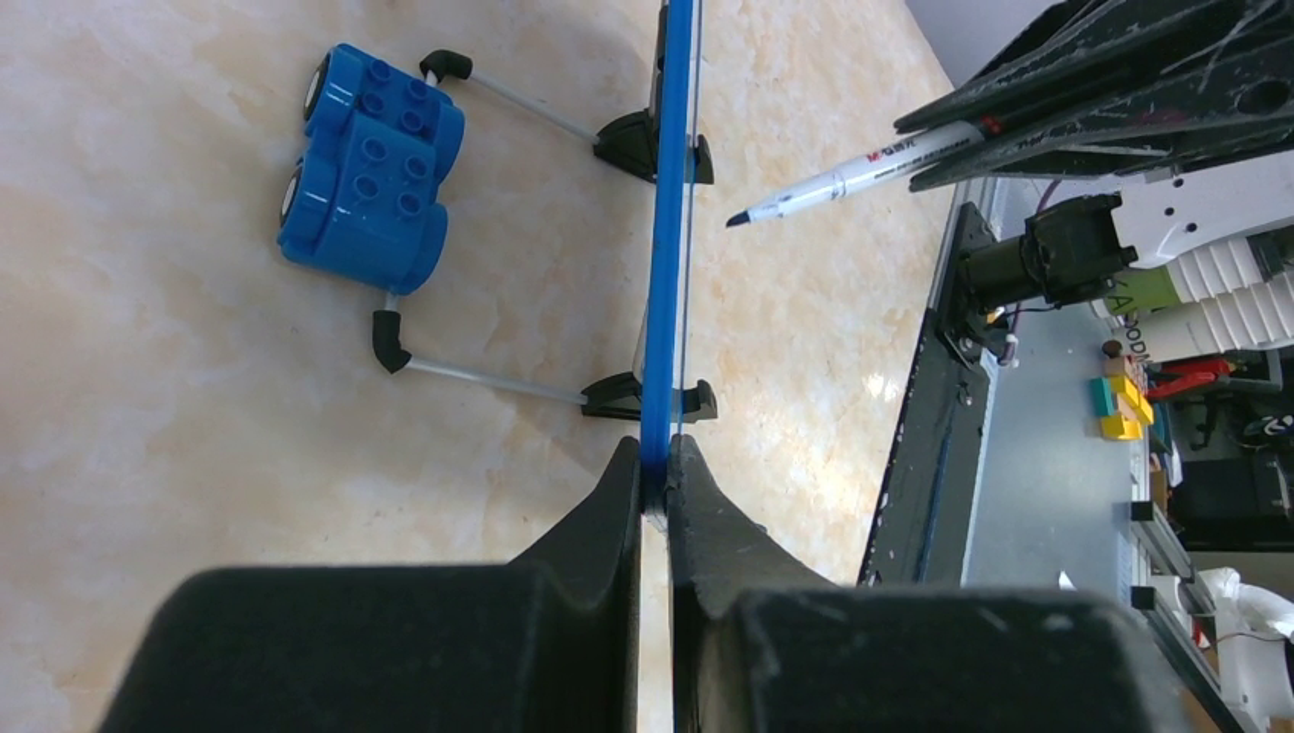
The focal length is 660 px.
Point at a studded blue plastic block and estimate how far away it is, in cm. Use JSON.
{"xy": [365, 222], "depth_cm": 23.5}
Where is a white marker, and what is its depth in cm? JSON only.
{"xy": [923, 148], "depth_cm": 19.0}
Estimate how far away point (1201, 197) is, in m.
0.494
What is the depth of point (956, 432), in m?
0.590
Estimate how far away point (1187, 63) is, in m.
0.165
